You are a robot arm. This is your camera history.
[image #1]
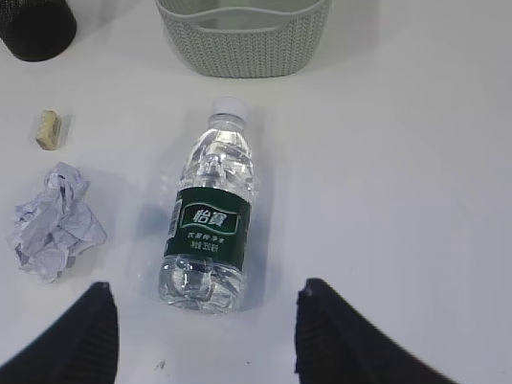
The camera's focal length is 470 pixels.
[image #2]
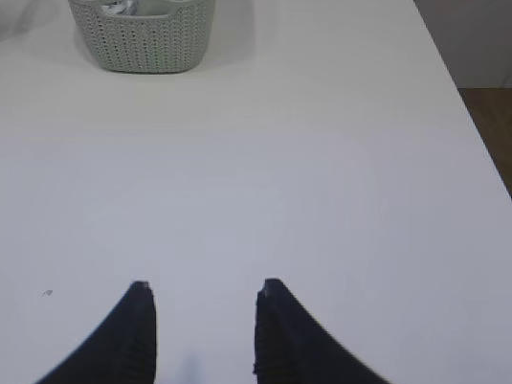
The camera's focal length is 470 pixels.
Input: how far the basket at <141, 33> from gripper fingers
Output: Roughly 40.5 cm.
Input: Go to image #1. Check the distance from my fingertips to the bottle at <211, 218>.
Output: Roughly 21.9 cm.
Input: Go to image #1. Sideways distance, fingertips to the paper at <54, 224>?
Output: Left 11.3 cm.
